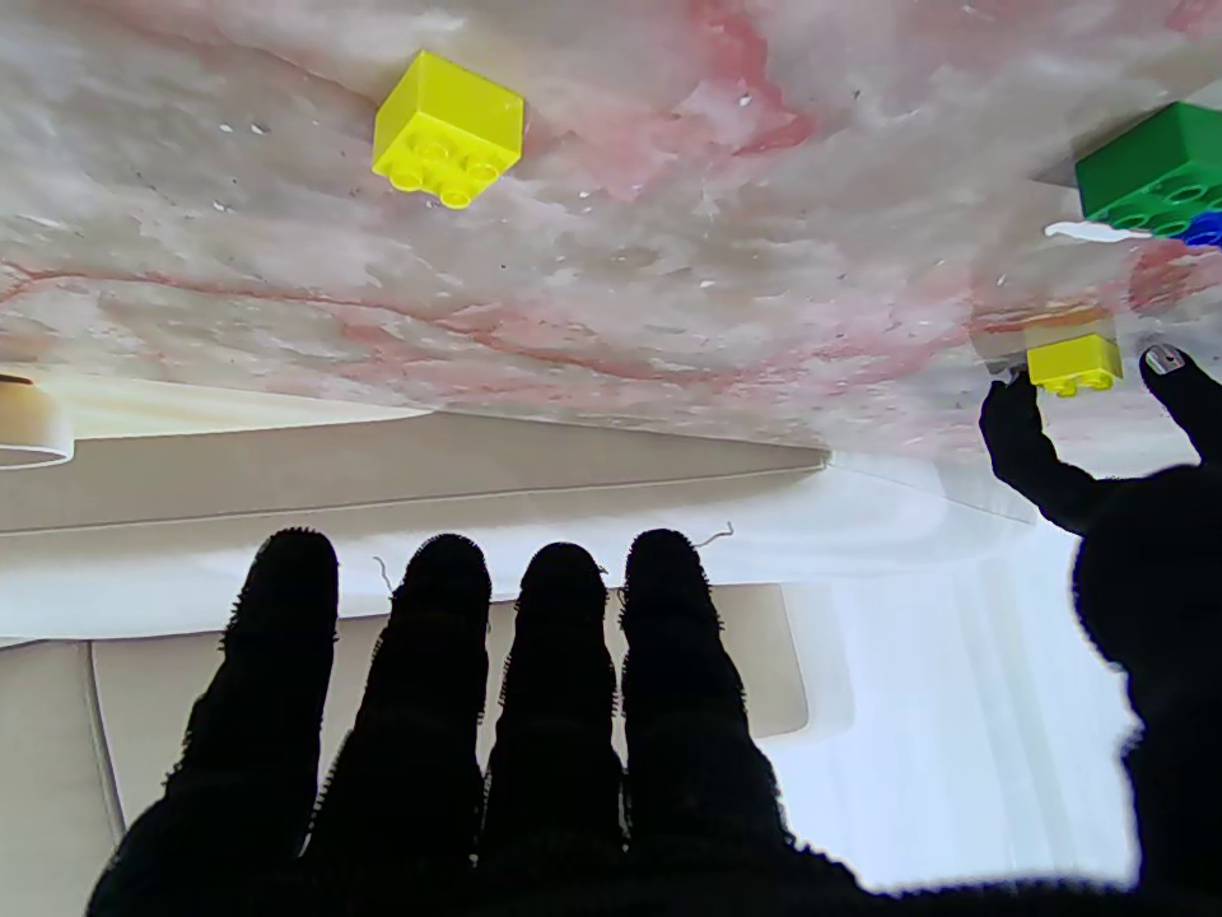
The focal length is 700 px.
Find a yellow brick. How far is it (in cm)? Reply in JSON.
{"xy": [447, 144], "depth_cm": 18.9}
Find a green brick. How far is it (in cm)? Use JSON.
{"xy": [1183, 167], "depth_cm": 19.1}
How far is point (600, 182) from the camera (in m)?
0.24
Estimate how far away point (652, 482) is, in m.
0.58
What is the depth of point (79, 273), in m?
0.32
